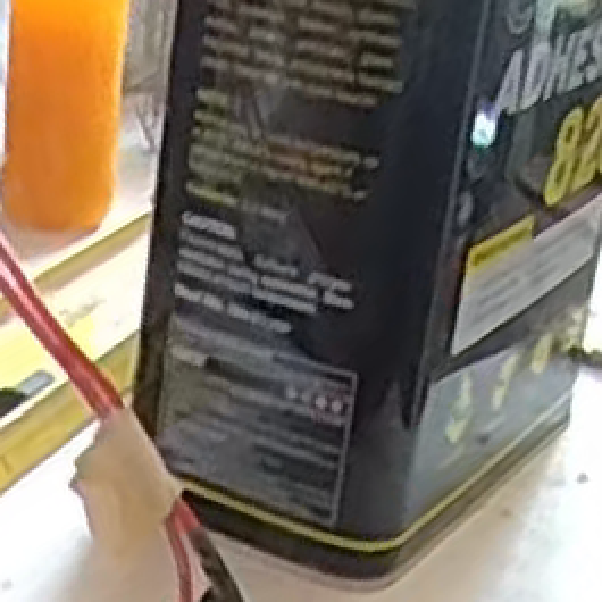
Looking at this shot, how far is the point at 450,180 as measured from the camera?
40.3 centimetres

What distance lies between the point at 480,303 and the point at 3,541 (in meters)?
0.142

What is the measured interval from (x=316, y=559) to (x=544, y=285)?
113 millimetres

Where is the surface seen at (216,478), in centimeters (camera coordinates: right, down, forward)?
(-2.3, 4.8, 43.3)

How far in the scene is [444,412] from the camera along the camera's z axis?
0.428 m

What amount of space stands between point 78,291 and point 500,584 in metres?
0.202

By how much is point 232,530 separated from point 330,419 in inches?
1.82

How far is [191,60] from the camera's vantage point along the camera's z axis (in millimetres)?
409

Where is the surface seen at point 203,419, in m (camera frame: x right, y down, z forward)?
(-0.026, 0.032, 0.432)

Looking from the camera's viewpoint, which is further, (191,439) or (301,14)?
(191,439)

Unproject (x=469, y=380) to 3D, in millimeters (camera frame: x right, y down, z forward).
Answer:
(46, 22, 441)

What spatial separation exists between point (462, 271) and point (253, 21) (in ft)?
0.278

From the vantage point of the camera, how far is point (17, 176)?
0.672 meters

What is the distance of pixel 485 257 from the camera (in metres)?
0.429

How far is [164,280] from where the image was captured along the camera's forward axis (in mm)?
433

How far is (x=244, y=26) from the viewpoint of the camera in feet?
1.306

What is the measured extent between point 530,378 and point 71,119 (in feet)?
0.833

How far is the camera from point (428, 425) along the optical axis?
1.389ft

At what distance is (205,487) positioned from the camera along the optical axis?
43.6cm
